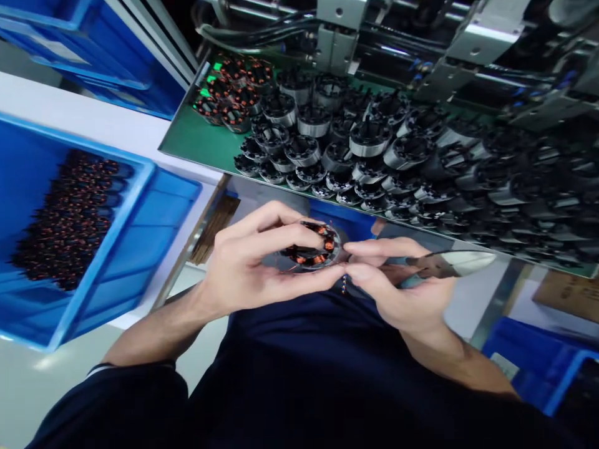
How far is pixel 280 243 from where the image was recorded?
5.62 inches

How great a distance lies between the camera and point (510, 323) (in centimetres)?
46.3

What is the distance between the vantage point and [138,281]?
46.7cm

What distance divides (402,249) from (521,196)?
0.225m

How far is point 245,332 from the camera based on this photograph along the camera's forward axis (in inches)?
14.23

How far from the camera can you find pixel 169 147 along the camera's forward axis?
396mm

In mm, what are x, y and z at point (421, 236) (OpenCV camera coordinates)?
(287, 37, 455)

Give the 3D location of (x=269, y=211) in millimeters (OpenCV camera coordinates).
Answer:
(-25, -14, 161)

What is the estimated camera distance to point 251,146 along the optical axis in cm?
32.2

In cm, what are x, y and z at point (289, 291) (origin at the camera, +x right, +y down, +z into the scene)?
(-0.8, 7.2, 15.7)

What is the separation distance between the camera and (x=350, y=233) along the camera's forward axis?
1.198 m

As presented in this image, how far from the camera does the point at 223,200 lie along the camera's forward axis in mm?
780

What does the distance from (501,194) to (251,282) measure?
332 mm

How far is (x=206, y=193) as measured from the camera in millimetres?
499
